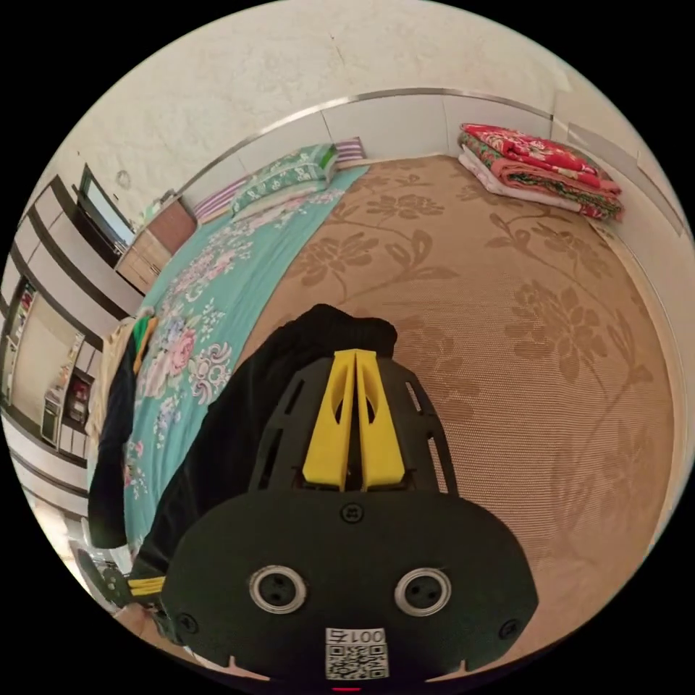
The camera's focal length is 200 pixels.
| measured depth of the point at (507, 224) | 27 centimeters. |
| Euclidean distance the point at (507, 224) to the point at (439, 350) | 32 centimeters. |
| the point at (482, 394) ↔ the point at (465, 375) distance | 3 centimeters. |
| farther object (the point at (517, 423) | the point at (439, 350)) | The point at (439, 350). |
